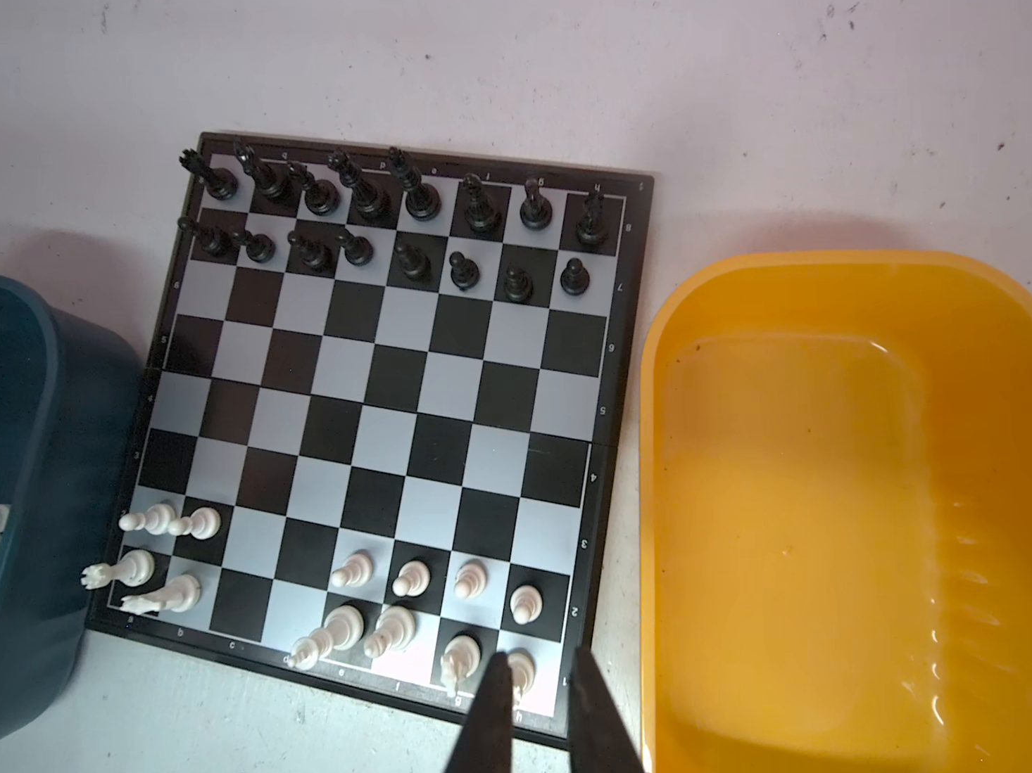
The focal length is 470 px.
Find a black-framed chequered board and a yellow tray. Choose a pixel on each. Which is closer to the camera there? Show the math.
Black-framed chequered board: pixel (384, 415), depth ≈ 26.2 cm
Yellow tray: pixel (871, 661), depth ≈ 23.5 cm
Comparison: 23.5 < 26.2
Closer: yellow tray
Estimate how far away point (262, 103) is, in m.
0.315
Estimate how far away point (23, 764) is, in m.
0.280
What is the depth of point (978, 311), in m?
0.202
